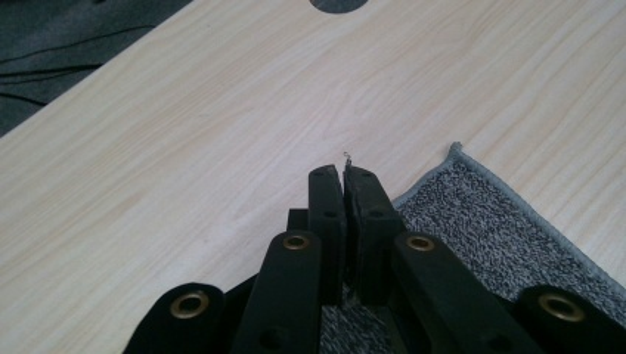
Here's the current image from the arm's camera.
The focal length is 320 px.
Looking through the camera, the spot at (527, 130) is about 19.0 centimetres away.
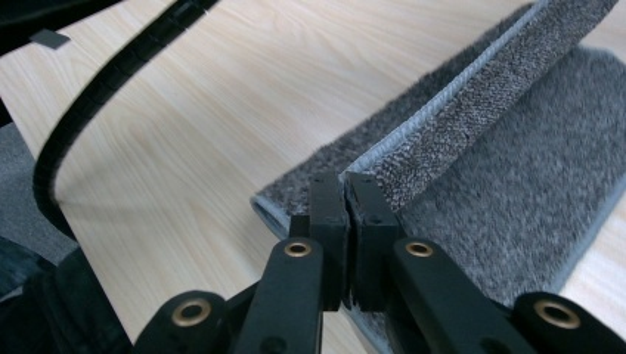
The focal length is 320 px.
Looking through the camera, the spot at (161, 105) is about 27.5 centimetres away.
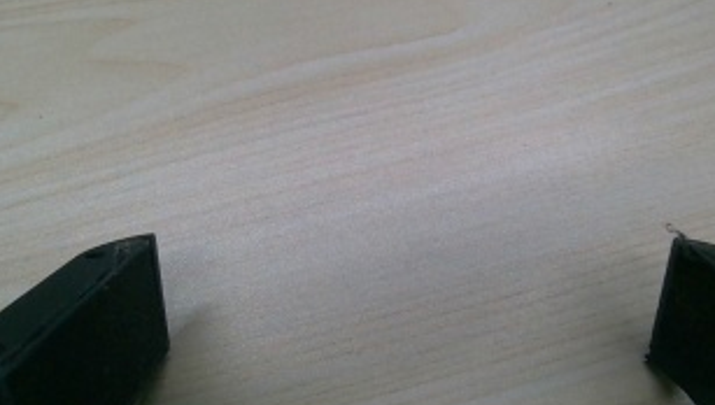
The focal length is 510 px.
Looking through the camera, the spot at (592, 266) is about 10.4 centimetres away.
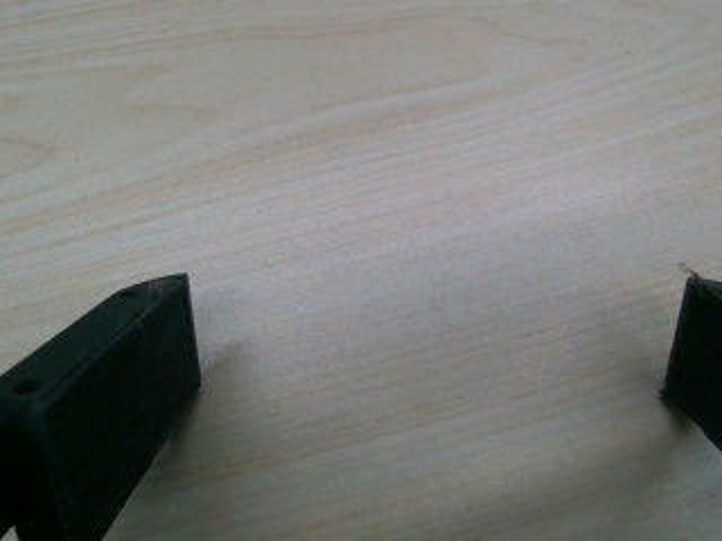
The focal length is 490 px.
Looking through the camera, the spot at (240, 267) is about 11.4 centimetres away.
